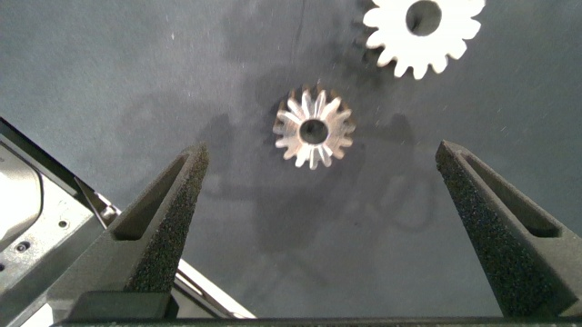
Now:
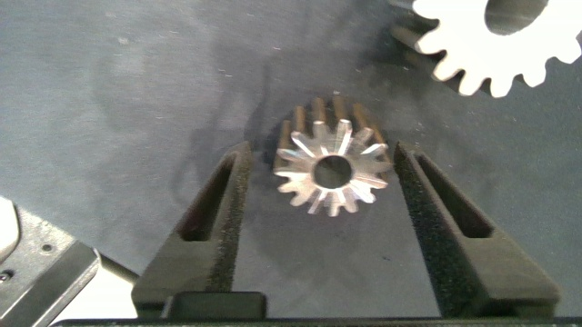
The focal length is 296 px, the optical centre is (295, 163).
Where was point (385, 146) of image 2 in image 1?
[349, 114]
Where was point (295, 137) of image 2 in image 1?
[289, 104]
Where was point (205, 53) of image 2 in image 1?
[229, 48]
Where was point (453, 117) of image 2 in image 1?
[402, 104]
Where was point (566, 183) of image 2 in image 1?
[488, 160]
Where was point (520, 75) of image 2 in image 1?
[430, 64]
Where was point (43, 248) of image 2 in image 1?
[59, 224]
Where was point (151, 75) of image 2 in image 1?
[189, 63]
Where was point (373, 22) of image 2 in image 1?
[344, 33]
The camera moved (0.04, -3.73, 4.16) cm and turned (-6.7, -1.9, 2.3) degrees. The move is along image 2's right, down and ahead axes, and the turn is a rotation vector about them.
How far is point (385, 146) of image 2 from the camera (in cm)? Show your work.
Same point in image 1: (349, 114)
Lens distortion: small
Without the rotation = (349, 114) rotated by (6.7, 1.9, -2.3) degrees = (358, 75)
Shift in y = 75 - 146 = -71 px
Pixels from centre = 75 - 163 = -88 px
Depth = (focal length * move down - pixels from centre * move ahead) / shift = (296 * (-3.73) - (-88) * 4.16) / (-71) = (-1104.08 - (-366.08)) / (-71) = -738 / (-71) = 10.4 cm
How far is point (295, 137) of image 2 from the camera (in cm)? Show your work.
Same point in image 1: (289, 104)
Lens distortion: small
Without the rotation = (289, 104) rotated by (6.7, 1.9, -2.3) degrees = (296, 67)
Shift in y = 67 - 137 = -70 px
Pixels from centre = 67 - 163 = -96 px
Depth = (focal length * move down - pixels from centre * move ahead) / shift = (296 * (-3.73) - (-96) * 4.16) / (-70) = (-1104.08 - (-399.36)) / (-70) = -704.72 / (-70) = 10.1 cm
